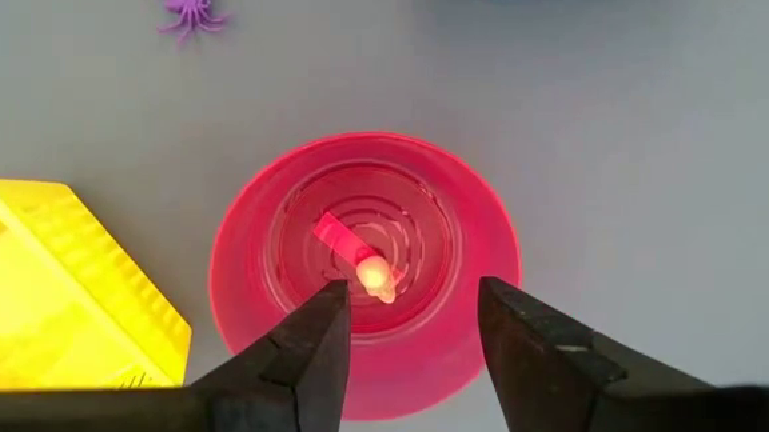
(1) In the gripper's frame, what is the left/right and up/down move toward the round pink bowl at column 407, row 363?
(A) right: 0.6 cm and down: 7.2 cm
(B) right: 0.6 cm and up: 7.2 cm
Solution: A
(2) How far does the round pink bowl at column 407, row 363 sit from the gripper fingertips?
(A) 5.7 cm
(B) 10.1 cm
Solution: B
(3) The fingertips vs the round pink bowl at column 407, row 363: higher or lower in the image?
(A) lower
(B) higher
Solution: B
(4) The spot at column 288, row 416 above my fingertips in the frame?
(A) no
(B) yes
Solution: A
